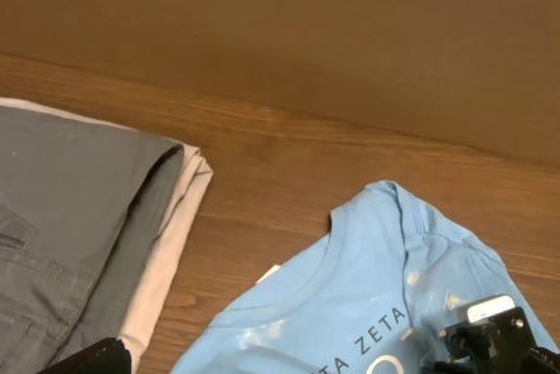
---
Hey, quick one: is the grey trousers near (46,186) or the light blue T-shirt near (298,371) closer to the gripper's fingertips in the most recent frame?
the light blue T-shirt
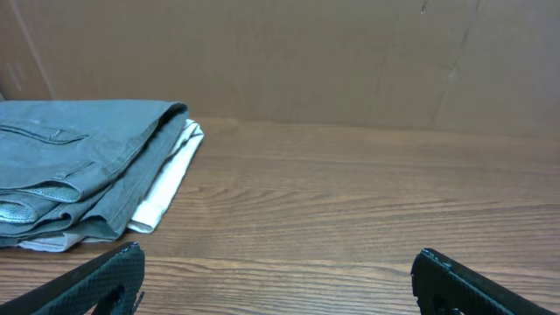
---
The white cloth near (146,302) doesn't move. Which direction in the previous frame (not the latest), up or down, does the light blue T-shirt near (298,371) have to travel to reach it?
up
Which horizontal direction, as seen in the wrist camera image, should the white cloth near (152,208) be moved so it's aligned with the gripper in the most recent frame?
right
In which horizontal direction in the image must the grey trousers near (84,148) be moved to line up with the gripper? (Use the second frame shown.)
right
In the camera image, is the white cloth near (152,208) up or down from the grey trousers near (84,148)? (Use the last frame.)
down
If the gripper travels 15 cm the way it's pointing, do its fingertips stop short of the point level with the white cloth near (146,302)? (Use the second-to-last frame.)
yep
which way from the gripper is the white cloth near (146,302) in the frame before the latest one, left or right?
left
